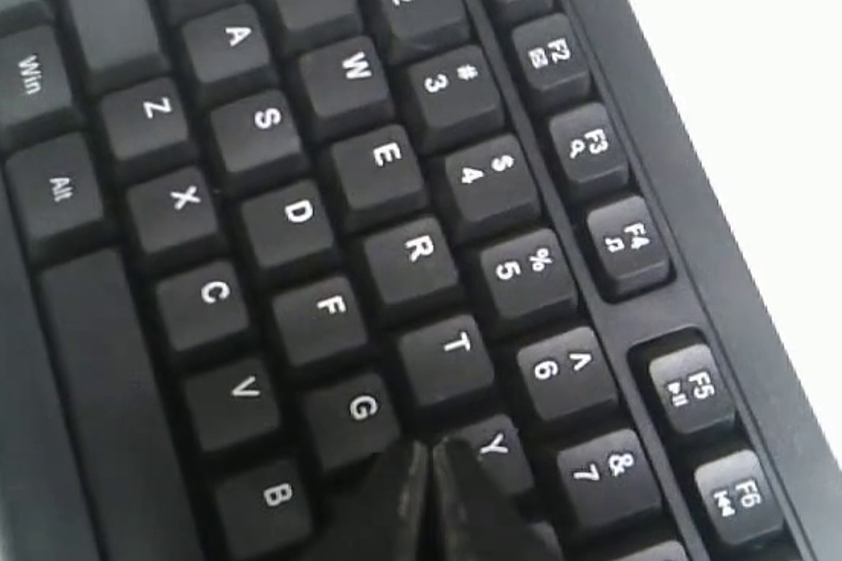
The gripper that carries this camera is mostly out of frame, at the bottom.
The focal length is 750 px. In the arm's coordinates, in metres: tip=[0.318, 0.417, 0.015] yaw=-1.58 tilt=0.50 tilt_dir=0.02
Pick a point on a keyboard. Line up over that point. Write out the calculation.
Keyboard: at (266, 234)
Where the gripper would land: (429, 530)
Gap right in the picture ≈ -0.029 m
Gap up in the picture ≈ 0.051 m
Picture right, in the arm's axes = (cos(yaw), sin(yaw)) = (cos(-1.58), sin(-1.58)) = (-0.009, -1.000)
Picture up, in the arm's axes = (-sin(yaw), cos(yaw)) = (1.000, -0.009)
Move = gap right × picture right + gap up × picture up = -0.029 × (-0.009, -1.000) + 0.051 × (1.000, -0.009) = (0.051, 0.029) m
Goal = tip + move = (0.318, 0.417) + (0.051, 0.029) = (0.369, 0.446) m
Length of the move = √(0.051² + 0.029²) = 0.059 m
Lined up before the move (within 0.02 m)? 0.059 ≥ 0.02, so no
